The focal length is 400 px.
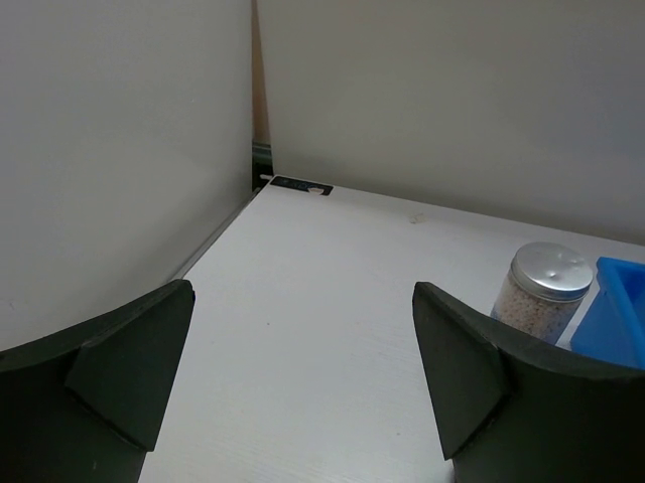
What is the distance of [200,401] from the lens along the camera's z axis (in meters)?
0.382

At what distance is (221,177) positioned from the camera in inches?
25.29

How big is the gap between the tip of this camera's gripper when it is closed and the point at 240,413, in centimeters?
27.4

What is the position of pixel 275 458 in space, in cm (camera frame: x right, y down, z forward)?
(-3.4, 18.5, 34.2)

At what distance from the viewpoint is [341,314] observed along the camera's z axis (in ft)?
1.546

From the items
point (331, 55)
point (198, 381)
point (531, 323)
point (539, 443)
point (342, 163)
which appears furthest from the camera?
point (342, 163)

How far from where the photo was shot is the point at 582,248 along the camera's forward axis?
576 mm

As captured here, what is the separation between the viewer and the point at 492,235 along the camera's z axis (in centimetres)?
59.6

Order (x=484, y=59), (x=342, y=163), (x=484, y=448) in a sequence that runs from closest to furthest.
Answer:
(x=484, y=448) → (x=484, y=59) → (x=342, y=163)

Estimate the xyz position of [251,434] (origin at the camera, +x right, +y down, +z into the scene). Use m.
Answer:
(-0.058, 0.172, 0.358)

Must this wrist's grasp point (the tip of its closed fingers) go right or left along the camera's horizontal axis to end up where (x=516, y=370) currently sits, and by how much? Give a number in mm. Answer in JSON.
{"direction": "right", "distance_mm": 42}

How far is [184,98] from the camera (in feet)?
1.667

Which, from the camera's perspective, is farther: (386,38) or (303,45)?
(303,45)

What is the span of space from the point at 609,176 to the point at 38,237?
0.710 metres

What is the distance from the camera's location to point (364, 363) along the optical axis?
1.373 feet

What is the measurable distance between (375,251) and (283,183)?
0.236 metres

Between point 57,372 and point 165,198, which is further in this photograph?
point 165,198

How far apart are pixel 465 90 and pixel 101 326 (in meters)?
0.587

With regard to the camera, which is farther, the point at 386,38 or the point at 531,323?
the point at 386,38

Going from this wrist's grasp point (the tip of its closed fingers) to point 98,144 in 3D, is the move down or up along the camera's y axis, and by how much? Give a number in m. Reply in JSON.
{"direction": "up", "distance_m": 0.120}

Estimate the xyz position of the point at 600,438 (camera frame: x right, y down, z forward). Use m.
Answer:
(0.039, 0.027, 0.054)

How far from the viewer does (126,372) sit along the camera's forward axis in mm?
100

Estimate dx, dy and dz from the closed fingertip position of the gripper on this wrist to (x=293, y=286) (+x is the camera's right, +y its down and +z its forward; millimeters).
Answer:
(-22, 36, 359)

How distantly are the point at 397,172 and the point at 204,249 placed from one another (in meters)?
0.342

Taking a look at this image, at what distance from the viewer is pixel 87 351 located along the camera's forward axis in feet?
0.273

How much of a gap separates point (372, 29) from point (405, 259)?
0.329 metres

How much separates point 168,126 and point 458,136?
0.416 meters
